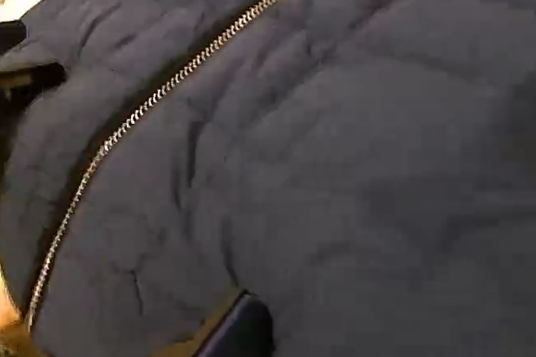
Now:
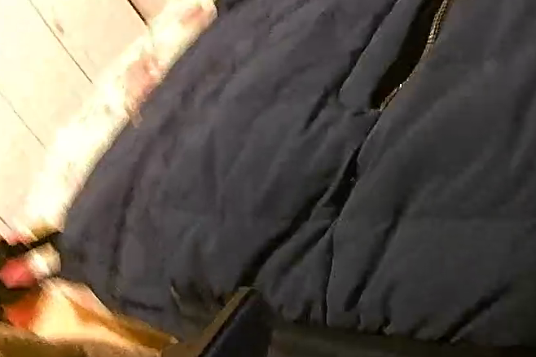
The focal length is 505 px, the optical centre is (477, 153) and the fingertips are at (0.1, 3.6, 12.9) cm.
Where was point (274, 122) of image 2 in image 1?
[471, 314]
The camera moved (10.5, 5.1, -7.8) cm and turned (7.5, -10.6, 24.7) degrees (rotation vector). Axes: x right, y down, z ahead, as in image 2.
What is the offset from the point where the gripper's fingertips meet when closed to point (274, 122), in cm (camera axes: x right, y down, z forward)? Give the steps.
In image 1: (471, 314)
Lens distortion: significant, but it mostly cancels in the depth
Without the rotation = (471, 314) rotated by (-7.5, 10.6, -24.7) degrees = (654, 360)
Disparity in x = 654 − 274 = 380 px
Pixels from centre = 654 − 477 = 177 px
Depth = (focal length × move right − pixels from centre × move ahead) / disparity = (505 × 10.5 − 177 × (-7.8)) / 380 = (5302.5 − (-1380.6)) / 380 = 6683.1 / 380 = 17.6 cm
Right of the camera ≈ -7.5 cm
Down from the camera ≈ -1.1 cm
Offset = (right, down, depth) − fingertips = (-7.5, -1.1, 17.6) − (0.1, 3.6, 12.9) = (-7.6, -4.7, 4.7) cm
Between the fingers? no
